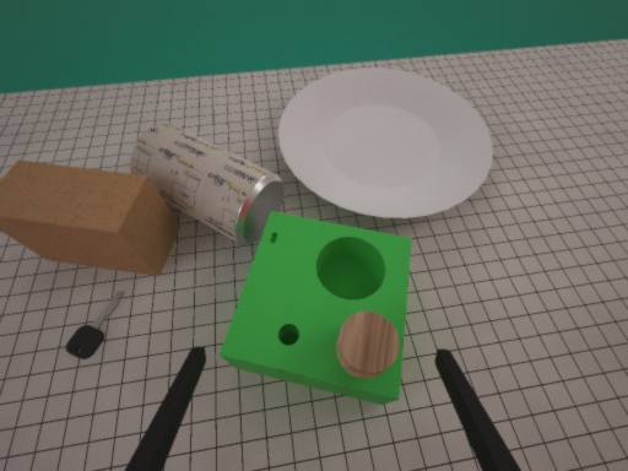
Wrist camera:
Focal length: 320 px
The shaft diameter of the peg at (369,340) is 3 centimeters.
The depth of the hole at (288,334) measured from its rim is 2 centimeters.
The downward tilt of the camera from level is 59°.
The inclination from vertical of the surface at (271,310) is 90°.
